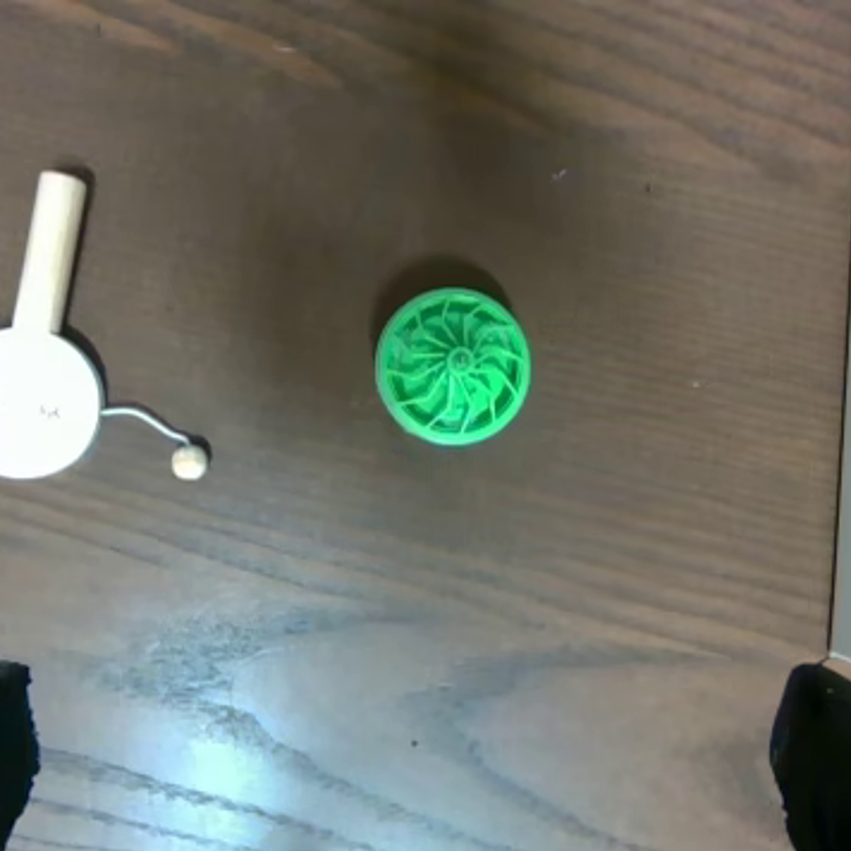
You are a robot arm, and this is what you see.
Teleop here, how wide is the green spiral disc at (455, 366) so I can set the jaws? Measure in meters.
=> Approximately 0.051 m.
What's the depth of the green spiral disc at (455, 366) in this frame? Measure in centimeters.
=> I'd say 25.2 cm.
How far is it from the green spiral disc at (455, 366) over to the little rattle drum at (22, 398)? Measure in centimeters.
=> It's about 14.4 cm.
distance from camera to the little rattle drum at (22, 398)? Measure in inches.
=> It's about 10.2 in away.
